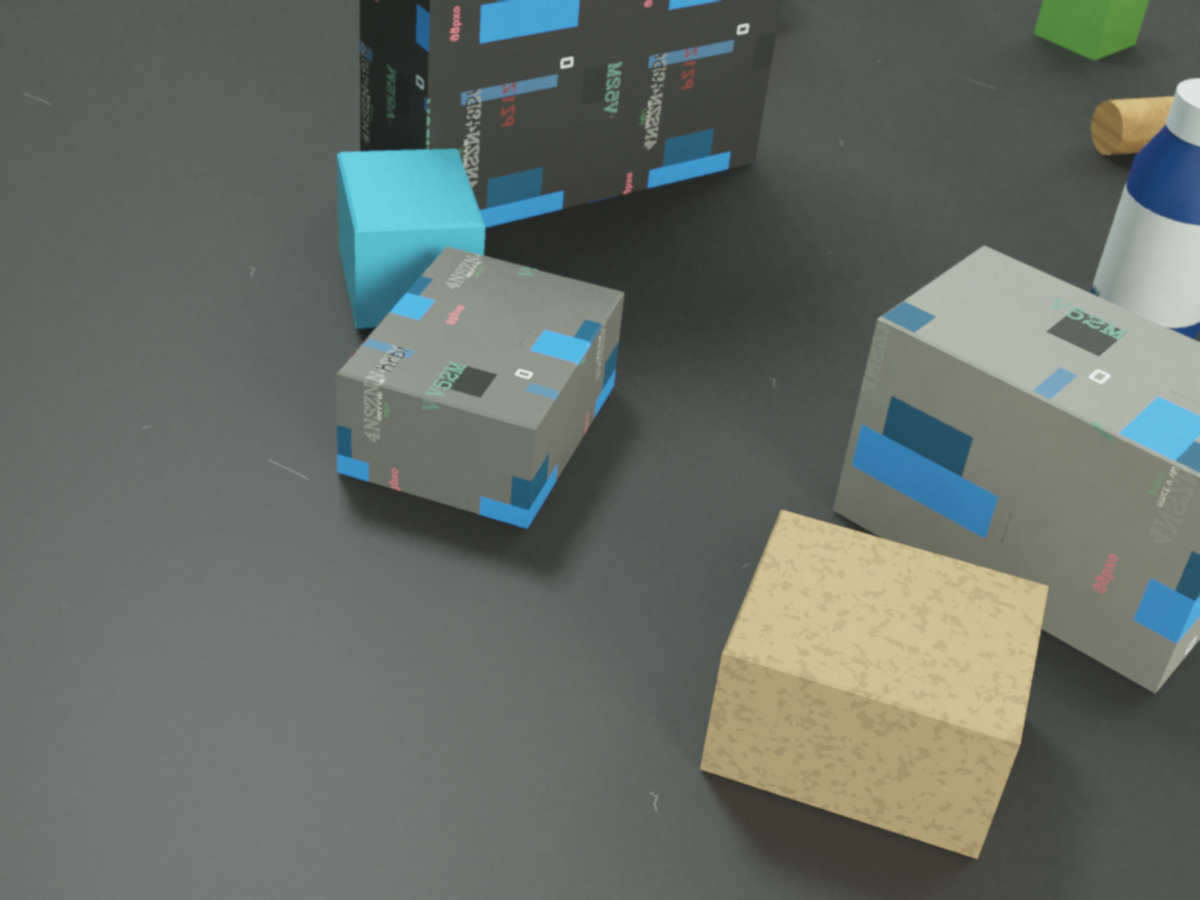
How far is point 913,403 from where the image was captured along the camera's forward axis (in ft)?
1.568

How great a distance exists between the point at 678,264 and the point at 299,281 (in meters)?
0.149

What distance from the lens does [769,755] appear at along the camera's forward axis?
0.415 metres

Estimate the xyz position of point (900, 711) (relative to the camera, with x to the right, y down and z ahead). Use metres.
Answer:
(0.074, 0.064, 0.391)

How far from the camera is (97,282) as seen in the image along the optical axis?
58.7cm

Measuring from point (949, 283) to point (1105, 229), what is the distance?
23.0 cm

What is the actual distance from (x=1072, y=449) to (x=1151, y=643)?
6.3 cm

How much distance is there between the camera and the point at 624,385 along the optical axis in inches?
22.25

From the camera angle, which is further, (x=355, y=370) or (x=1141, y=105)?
(x=1141, y=105)

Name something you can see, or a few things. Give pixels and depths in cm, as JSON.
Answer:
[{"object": "block", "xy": [400, 222], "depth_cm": 55.7}]

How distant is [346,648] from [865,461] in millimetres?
171

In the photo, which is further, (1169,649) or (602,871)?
(1169,649)

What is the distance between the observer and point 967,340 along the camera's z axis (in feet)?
1.531

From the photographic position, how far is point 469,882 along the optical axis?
0.393m

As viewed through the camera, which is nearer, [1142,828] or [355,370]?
[1142,828]

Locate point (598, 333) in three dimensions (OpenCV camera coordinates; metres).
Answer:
(0.000, -0.038, 0.519)

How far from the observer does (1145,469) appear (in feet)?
1.427

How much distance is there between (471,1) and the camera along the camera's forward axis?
0.577m
